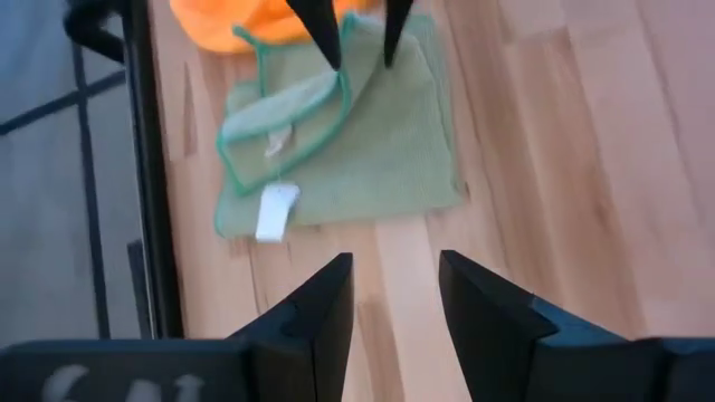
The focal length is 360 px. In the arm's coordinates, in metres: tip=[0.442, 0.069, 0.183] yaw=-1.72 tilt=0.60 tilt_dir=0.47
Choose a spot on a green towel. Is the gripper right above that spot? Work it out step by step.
Green towel: pixel (365, 158)
Going straight down, the gripper lands at: (463, 257)
Gap right in the image ≈ -0.079 m
Gap up in the image ≈ 0.085 m
Image right, in the arm's axes = (cos(yaw), sin(yaw)) = (cos(-1.72), sin(-1.72)) = (-0.149, -0.989)
Image up, in the arm's axes = (-sin(yaw), cos(yaw)) = (0.989, -0.149)
Move = gap right × image right + gap up × image up = -0.079 × (-0.149, -0.989) + 0.085 × (0.989, -0.149) = (0.096, 0.065) m
New position = tip + move = (0.442, 0.069) + (0.096, 0.065) = (0.538, 0.134) m
Length of the move = √(0.096² + 0.065²) = 0.116 m
Lined up (within 0.02 m)? 0.116 ≥ 0.02, so no
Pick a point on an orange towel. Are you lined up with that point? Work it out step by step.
Orange towel: pixel (209, 17)
Going straight down, the gripper lands at: (463, 257)
Gap right in the image ≈ -0.239 m
Gap up in the image ≈ 0.243 m
Image right, in the arm's axes = (cos(yaw), sin(yaw)) = (cos(-1.72), sin(-1.72)) = (-0.149, -0.989)
Image up, in the arm's axes = (-sin(yaw), cos(yaw)) = (0.989, -0.149)
Move = gap right × image right + gap up × image up = -0.239 × (-0.149, -0.989) + 0.243 × (0.989, -0.149) = (0.276, 0.200) m
New position = tip + move = (0.442, 0.069) + (0.276, 0.200) = (0.718, 0.269) m
Length of the move = √(0.276² + 0.200²) = 0.341 m
Lined up (within 0.02 m)? 0.341 ≥ 0.02, so no
